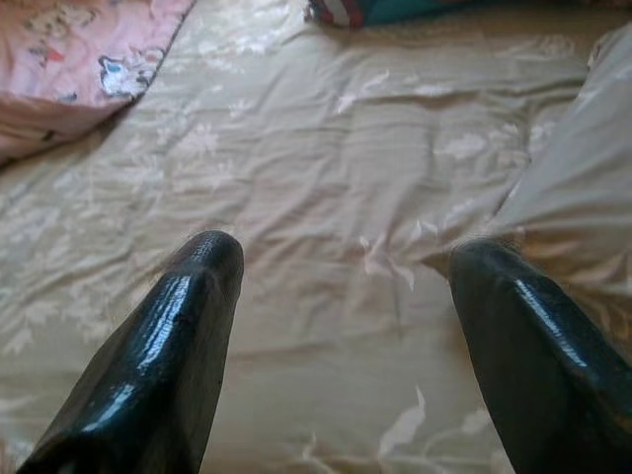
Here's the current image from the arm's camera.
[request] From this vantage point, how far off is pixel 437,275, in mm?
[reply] Approx. 437 millimeters
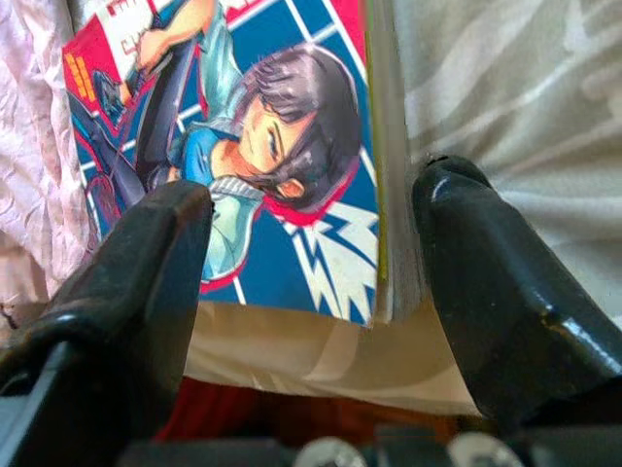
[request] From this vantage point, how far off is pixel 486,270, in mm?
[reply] Approx. 67 millimeters
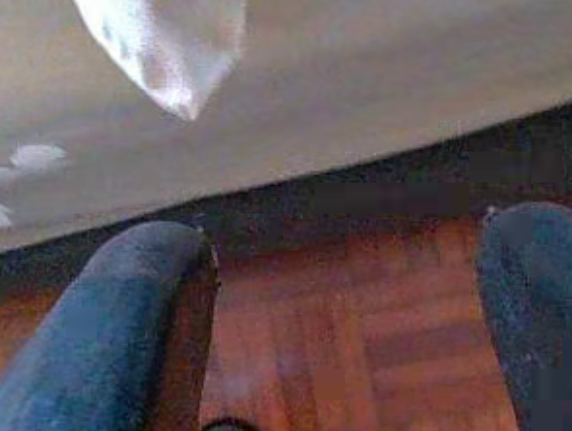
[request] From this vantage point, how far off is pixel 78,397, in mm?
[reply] Approx. 61 millimeters
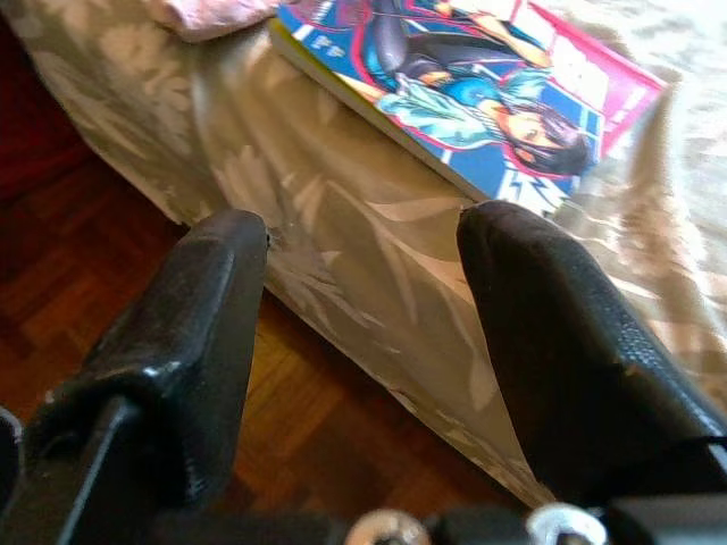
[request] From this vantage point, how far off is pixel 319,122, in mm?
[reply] Approx. 279 millimeters
